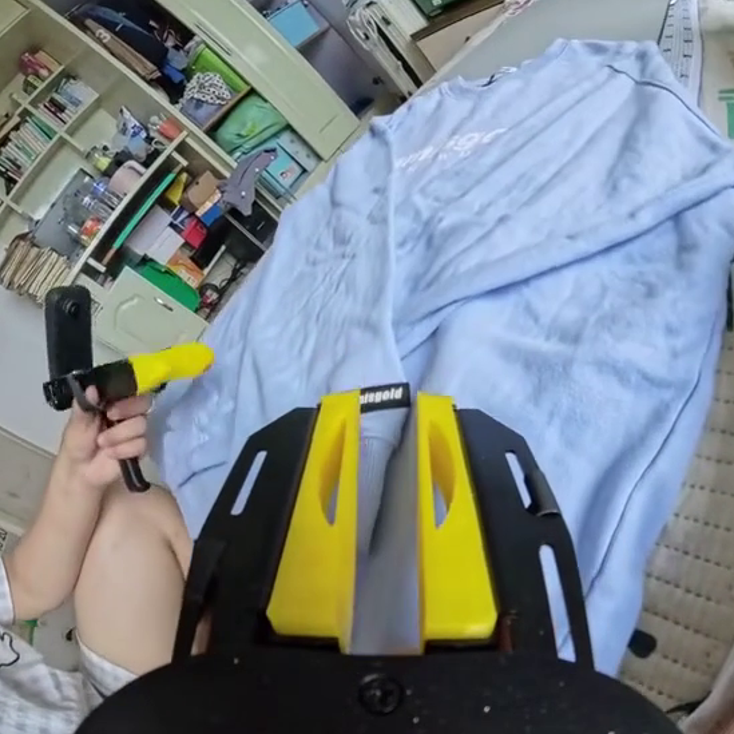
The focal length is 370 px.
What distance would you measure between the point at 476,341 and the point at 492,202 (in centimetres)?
13.8

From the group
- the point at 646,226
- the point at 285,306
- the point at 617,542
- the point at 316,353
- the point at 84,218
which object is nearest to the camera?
the point at 617,542

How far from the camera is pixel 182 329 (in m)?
2.209

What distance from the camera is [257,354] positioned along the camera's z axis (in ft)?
1.231

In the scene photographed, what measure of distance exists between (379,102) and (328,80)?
44.2 cm

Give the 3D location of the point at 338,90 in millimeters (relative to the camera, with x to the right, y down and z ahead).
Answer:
(-246, -2241, 2607)

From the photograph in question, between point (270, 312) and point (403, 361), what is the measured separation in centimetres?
22.9

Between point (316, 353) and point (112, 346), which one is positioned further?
point (112, 346)

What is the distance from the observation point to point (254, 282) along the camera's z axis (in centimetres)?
58.1

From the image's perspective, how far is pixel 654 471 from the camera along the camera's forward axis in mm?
130

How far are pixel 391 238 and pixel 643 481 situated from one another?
0.946ft

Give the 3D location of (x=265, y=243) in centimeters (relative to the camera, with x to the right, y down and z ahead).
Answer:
(-64.0, -77.9, 227.4)

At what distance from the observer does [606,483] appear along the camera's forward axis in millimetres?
143

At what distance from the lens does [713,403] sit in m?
0.132

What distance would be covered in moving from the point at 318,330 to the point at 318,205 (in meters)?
0.354

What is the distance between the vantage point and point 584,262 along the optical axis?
203 mm

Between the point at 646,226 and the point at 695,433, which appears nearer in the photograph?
the point at 695,433

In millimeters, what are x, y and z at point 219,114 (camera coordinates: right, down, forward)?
(-945, -1626, 2027)

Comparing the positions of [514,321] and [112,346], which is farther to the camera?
[112,346]

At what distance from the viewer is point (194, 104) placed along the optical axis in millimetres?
1919

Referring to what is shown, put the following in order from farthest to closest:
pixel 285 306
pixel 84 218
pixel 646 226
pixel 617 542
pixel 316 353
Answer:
pixel 84 218 > pixel 285 306 > pixel 316 353 > pixel 646 226 > pixel 617 542

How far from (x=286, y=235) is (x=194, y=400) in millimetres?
304

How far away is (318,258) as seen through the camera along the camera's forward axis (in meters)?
0.447
